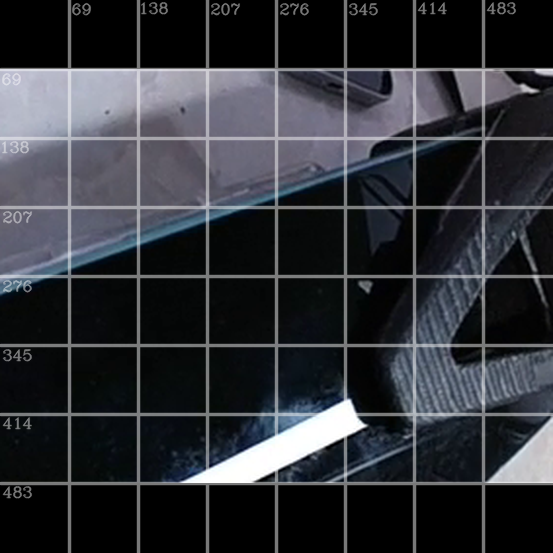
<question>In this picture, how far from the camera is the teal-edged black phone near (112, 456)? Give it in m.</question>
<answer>0.083</answer>
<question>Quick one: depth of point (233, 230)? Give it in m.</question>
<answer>0.100</answer>
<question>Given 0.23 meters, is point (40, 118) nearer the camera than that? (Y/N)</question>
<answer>Y.</answer>
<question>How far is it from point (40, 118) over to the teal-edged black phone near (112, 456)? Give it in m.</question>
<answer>0.084</answer>
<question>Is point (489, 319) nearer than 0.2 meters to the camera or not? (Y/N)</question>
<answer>Y.</answer>
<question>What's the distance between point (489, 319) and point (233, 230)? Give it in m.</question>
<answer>0.063</answer>
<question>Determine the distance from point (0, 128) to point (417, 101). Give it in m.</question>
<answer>0.198</answer>
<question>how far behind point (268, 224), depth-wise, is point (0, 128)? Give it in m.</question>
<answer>0.026</answer>
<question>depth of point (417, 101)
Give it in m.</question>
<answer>0.284</answer>
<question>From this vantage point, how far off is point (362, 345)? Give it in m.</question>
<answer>0.114</answer>
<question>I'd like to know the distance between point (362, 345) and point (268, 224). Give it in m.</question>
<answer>0.027</answer>
